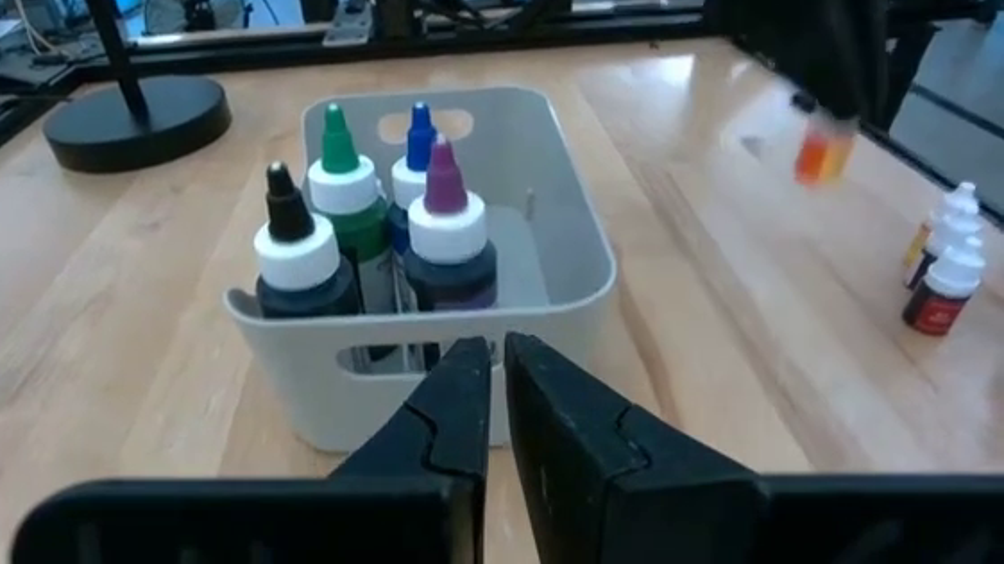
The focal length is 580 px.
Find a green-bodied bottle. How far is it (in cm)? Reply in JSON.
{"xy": [349, 203], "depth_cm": 23.8}
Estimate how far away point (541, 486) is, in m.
0.08
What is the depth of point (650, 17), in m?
0.69
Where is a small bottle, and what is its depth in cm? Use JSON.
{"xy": [945, 289], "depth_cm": 26.6}
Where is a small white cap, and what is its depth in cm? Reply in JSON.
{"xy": [297, 262], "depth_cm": 19.6}
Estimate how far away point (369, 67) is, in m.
0.66
